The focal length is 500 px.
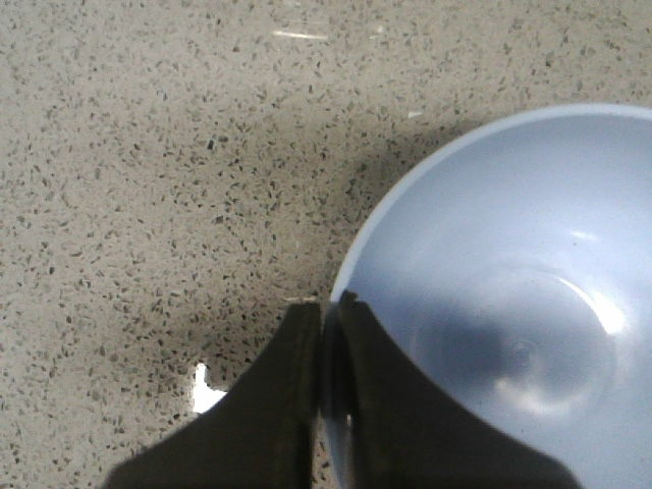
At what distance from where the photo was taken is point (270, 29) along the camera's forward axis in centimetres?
19.1

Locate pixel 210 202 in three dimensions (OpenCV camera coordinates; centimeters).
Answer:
(-4.3, -0.7, 18.3)

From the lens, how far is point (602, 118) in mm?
130

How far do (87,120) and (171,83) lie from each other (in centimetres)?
3.5

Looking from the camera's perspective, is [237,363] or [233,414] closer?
[233,414]

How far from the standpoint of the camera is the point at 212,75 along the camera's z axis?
0.190 metres

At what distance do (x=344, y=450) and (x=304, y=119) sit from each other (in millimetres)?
118

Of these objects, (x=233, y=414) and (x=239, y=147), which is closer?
(x=233, y=414)

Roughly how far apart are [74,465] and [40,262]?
72mm

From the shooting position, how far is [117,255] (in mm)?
182

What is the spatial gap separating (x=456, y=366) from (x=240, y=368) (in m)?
0.074

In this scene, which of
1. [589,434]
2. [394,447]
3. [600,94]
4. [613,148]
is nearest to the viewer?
[394,447]

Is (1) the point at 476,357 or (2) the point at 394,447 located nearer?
(2) the point at 394,447

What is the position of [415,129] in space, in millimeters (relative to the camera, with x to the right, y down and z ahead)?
(32, -34, 183)

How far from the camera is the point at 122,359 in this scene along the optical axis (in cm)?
17.7

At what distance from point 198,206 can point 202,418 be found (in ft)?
0.391

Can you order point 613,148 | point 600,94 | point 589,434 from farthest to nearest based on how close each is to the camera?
1. point 600,94
2. point 589,434
3. point 613,148

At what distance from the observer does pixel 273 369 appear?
0.088m

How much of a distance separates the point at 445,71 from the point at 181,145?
4.00 inches

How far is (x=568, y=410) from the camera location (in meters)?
0.166

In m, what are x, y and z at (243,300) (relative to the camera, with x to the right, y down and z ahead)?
(-0.029, 0.028, 0.178)

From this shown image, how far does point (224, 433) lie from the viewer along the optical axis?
68mm

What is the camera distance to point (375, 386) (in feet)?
0.267
